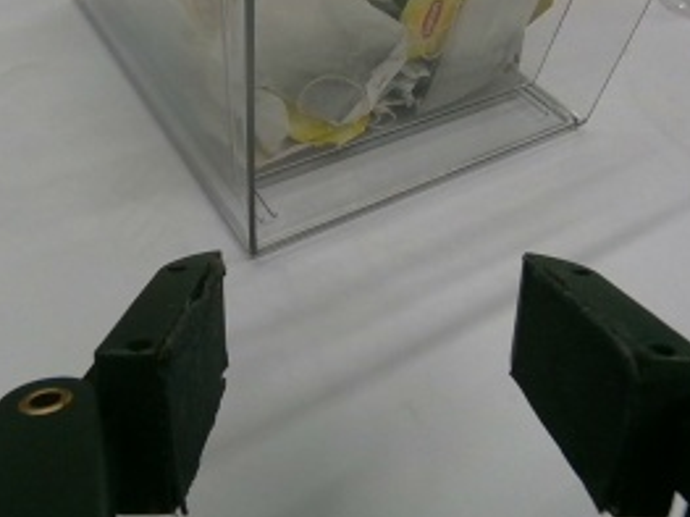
### Tell me the distance from the viewpoint to the box at <376, 66>. Use a full sentence.
The range from the camera to the box at <376, 66> is 185 mm.

### How far from the camera would you say point <266, 460> is? Use a full sentence.
Relative to the camera, point <266, 460> sits at a depth of 139 mm.

### Is point <161, 287> more in the foreground than point <654, 158>? Reply YES or NO.
YES

### How far away does point <554, 457> sit from the point where this was shot? Use a full sentence.
The scene depth at point <554, 457> is 149 mm.

### Depth-wise, which is further back, point <360, 387> or point <544, 397>? Use a full sentence.
Of point <360, 387> and point <544, 397>, the more distant from the viewpoint is point <360, 387>.

### How far away does point <397, 116> sit from the point where this was shot? Use a full sentence.
Point <397, 116> sits 213 mm from the camera.

### Now find how far the box at <376, 66> is from point <554, 457>. Use a full sentence.
Going straight from point <554, 457> to the box at <376, 66> covers 127 mm.

